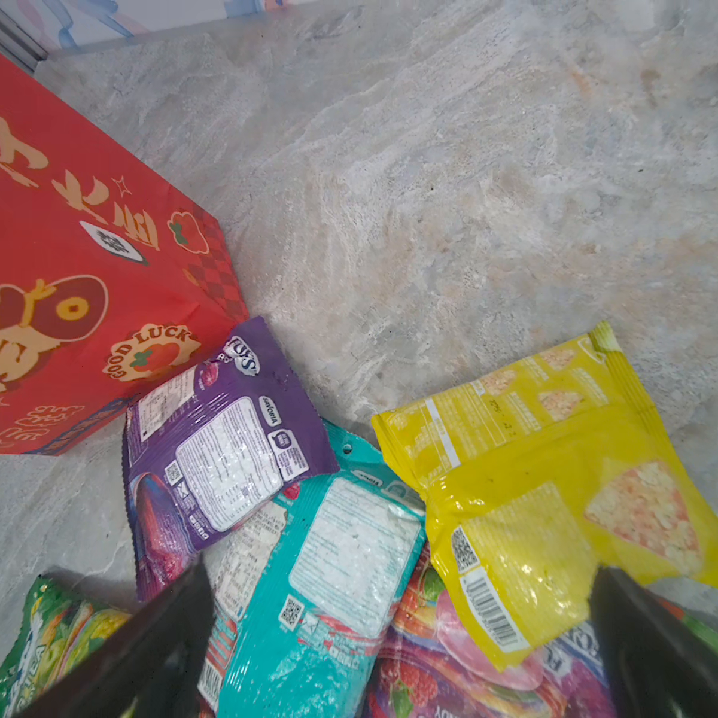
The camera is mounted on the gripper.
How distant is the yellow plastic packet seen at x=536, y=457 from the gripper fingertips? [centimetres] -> 10 cm
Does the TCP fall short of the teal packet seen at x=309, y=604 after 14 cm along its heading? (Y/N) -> N
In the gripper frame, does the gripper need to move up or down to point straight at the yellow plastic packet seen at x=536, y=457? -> down
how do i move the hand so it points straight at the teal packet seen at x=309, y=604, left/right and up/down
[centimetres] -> left: 5 cm, down: 11 cm
